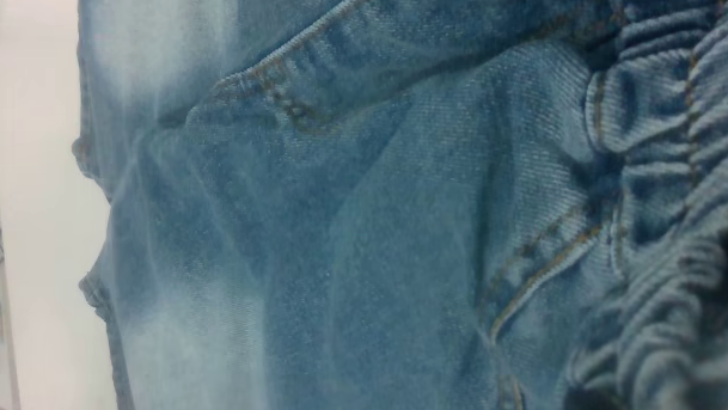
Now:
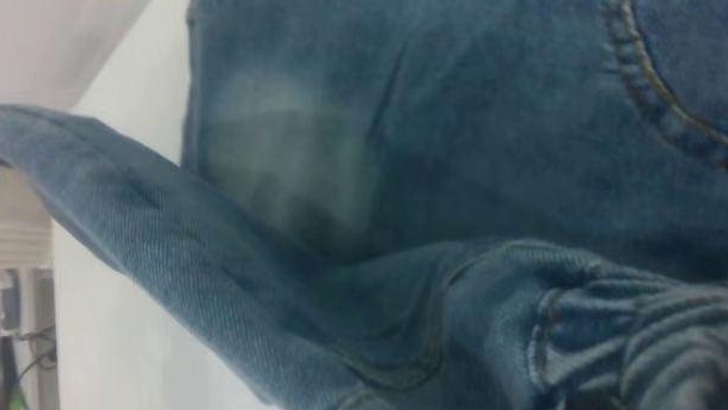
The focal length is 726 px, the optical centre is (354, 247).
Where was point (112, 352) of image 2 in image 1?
[51, 254]
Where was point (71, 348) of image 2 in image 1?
[14, 248]
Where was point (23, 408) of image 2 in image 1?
out of view
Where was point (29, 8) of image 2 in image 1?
out of view
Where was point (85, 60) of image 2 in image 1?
out of view
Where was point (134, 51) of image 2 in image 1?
out of view
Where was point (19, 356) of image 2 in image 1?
out of view
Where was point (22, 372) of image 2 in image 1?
out of view
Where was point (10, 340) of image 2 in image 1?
out of view
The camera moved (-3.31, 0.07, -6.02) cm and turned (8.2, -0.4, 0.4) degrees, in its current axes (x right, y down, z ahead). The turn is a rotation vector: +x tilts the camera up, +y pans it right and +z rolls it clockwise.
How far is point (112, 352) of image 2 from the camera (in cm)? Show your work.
In image 1: (51, 254)
Lens distortion: small
Corrected for the turn = (51, 254) rotated by (-8.2, 0.4, -0.4) degrees = (54, 361)
Disparity in x = 54 − 112 = -58 px
Pixels from centre = 54 − 354 = -300 px
Depth = (focal length × move right − pixels from centre × move ahead) / disparity = (726 × (-3.31) − (-300) × (-6.02)) / (-58) = (-2403.06 − 1806) / (-58) = -4209.06 / (-58) = 72.6 cm
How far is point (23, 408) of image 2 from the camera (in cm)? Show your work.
In image 1: out of view, so can't triangulate
Depth ≈ 162.3 cm
